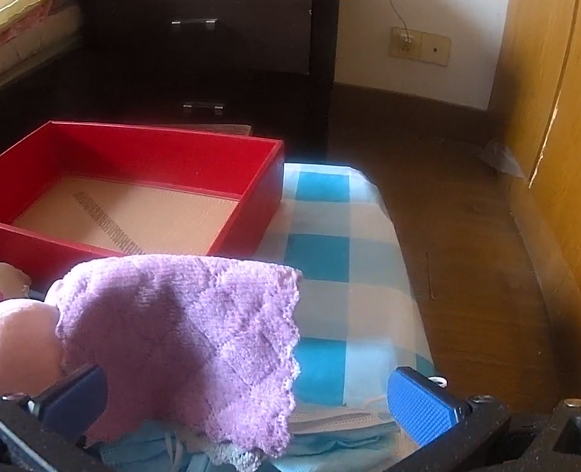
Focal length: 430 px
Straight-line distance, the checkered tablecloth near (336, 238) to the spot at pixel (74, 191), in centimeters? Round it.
The distance is about 29 cm.
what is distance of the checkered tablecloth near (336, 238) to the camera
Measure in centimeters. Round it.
39 cm from the camera.
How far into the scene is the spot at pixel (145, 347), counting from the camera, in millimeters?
197 mm from the camera.
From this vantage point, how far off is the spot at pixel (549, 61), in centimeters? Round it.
72 cm or so.
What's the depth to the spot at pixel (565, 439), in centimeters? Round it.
Approximately 7 cm.
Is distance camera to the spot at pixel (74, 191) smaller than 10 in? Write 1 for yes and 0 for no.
0
